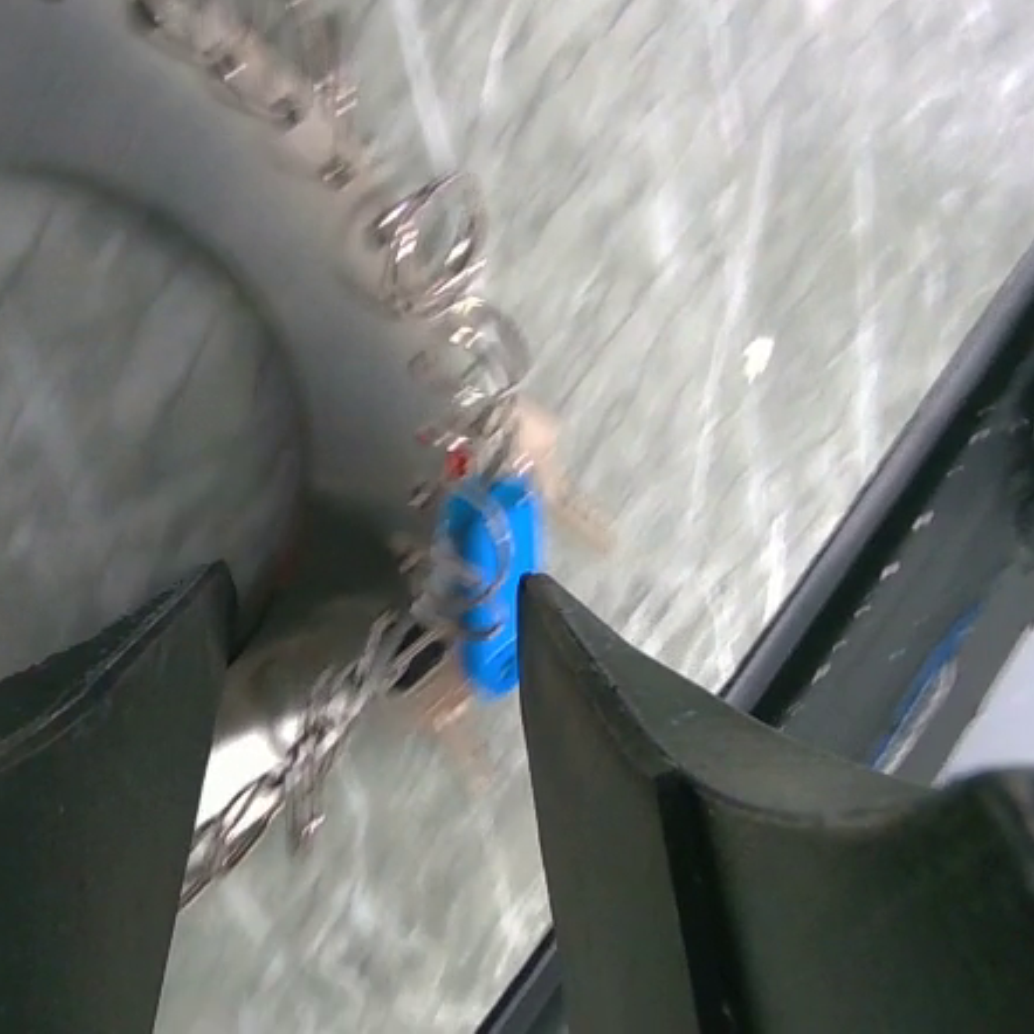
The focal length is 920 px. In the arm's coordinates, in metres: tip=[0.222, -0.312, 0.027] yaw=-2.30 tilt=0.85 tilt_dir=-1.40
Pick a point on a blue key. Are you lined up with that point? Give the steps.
Blue key: at (487, 653)
Going straight down, the gripper lands at: (314, 557)
Error right in the image ≈ 0.035 m
Error up in the image ≈ -0.025 m
Image right, in the arm's axes = (cos(yaw), sin(yaw)) = (cos(-2.30), sin(-2.30)) = (-0.666, -0.746)
Image up, in the arm's axes = (-sin(yaw), cos(yaw)) = (0.746, -0.666)
Move = error right × image right + error up × image up = 0.035 × (-0.666, -0.746) + (-0.025) × (0.746, -0.666) = (-0.042, -0.009) m
Target = tip + move = (0.222, -0.312) + (-0.042, -0.009) = (0.180, -0.321) m
Length of the move = √((-0.042)² + (-0.009)²) = 0.043 m
Lined up (within 0.02 m)? 0.043 ≥ 0.02, so no
